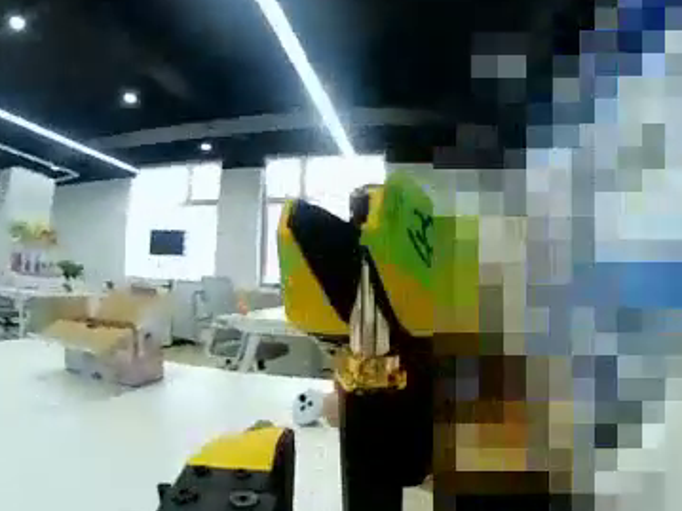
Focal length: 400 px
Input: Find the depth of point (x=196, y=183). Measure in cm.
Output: Approximately 539cm.
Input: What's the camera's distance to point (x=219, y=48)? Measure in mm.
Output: About 2978mm.
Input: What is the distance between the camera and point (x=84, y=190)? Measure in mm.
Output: Maybe 5552mm.
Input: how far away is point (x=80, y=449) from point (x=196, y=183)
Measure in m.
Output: The distance is about 5.41m.
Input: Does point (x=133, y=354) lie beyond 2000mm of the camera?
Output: No
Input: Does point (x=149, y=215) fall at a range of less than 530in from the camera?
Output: Yes
